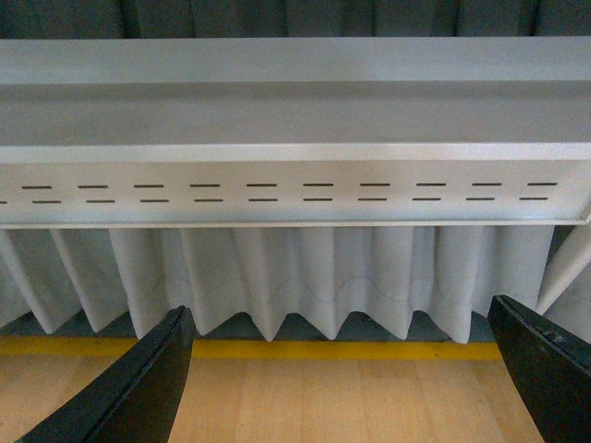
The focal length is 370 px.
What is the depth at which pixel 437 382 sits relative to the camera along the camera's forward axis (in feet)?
2.339

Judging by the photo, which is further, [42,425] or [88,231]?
[88,231]

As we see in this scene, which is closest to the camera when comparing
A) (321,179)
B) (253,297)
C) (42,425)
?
(42,425)

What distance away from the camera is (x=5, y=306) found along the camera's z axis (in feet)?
2.411

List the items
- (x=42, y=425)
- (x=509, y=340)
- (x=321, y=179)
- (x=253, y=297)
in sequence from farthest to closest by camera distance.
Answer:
(x=253, y=297) → (x=321, y=179) → (x=509, y=340) → (x=42, y=425)

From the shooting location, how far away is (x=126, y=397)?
2.76 inches

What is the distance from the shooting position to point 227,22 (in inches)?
20.63

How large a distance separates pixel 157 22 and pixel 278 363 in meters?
0.640

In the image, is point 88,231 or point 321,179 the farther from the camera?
point 88,231

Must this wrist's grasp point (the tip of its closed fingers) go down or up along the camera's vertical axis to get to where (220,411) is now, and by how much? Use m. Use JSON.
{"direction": "down", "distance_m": 0.322}

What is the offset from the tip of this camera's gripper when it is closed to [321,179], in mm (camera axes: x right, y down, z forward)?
(33, -96, 480)

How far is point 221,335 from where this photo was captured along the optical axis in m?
0.790

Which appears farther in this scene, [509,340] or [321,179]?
[321,179]

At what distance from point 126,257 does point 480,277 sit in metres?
0.704

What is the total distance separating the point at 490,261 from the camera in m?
0.731

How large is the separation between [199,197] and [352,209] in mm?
262

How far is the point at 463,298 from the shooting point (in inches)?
27.46

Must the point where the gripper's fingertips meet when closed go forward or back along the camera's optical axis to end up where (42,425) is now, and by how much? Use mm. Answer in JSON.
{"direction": "back", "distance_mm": 37}

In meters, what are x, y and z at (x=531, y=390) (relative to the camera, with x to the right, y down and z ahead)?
(0.054, 0.038, 0.084)

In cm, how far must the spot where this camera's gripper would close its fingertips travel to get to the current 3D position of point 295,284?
68.3

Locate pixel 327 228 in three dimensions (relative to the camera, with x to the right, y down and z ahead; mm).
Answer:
(61, 5, 716)

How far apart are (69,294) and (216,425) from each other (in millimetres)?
431

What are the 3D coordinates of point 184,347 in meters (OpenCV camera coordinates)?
(-0.028, 0.031, 0.093)

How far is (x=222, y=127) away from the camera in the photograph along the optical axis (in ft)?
1.435

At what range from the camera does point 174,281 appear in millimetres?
762

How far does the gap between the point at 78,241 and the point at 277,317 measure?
0.437 metres

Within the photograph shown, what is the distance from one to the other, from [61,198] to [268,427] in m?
0.536
